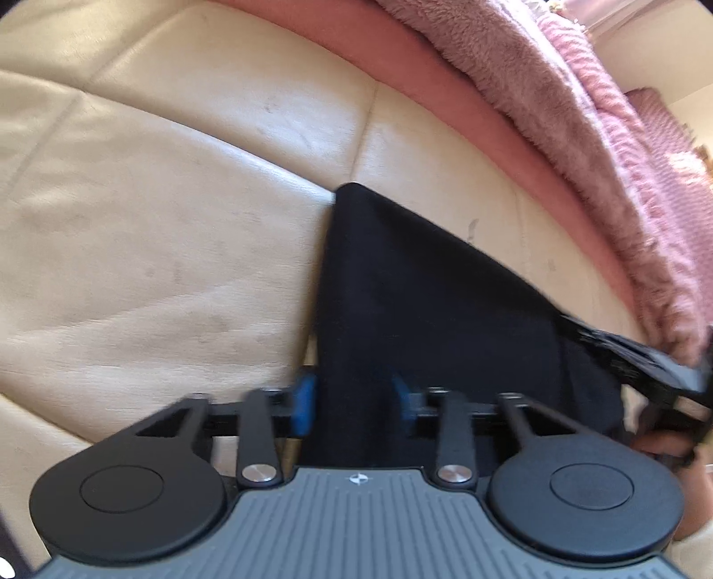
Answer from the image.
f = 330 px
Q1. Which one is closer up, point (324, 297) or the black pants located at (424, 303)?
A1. point (324, 297)

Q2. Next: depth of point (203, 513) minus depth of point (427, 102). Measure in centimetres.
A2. -23.9

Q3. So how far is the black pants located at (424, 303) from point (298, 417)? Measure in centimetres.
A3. 12.0

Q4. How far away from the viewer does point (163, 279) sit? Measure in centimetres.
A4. 12.9

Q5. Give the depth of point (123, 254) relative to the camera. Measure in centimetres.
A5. 12.1

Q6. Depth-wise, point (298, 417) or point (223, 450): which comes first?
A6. point (298, 417)

